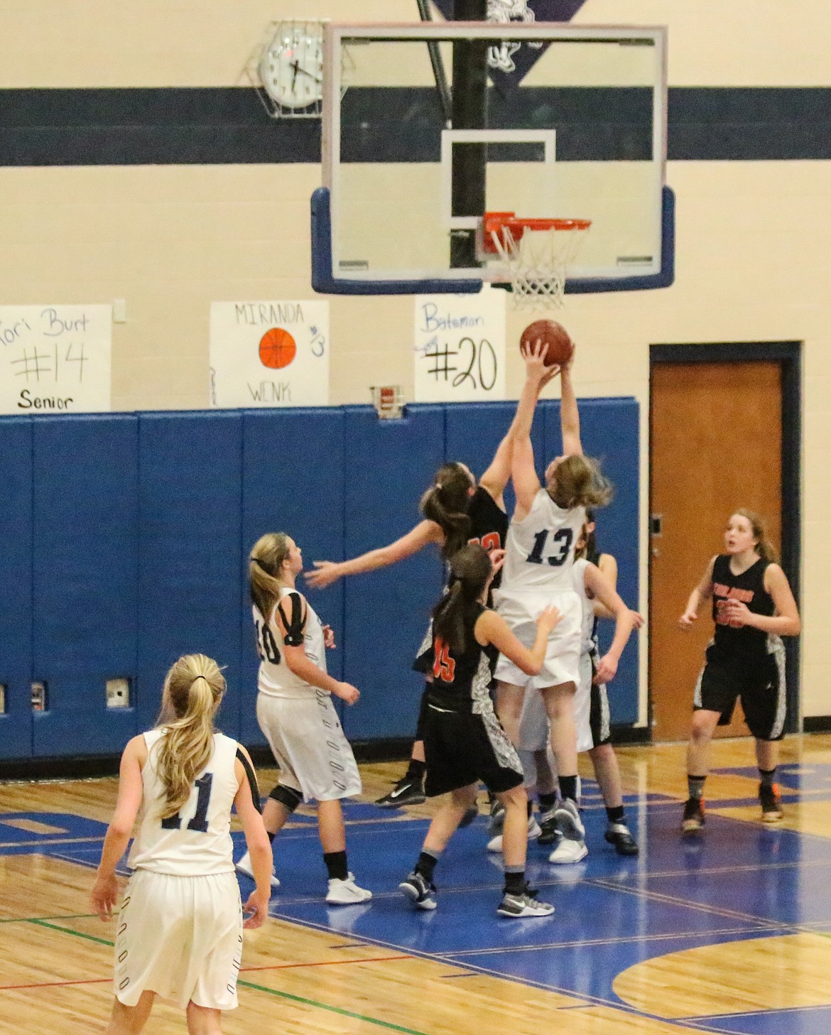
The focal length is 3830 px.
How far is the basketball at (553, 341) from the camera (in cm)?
1864.1
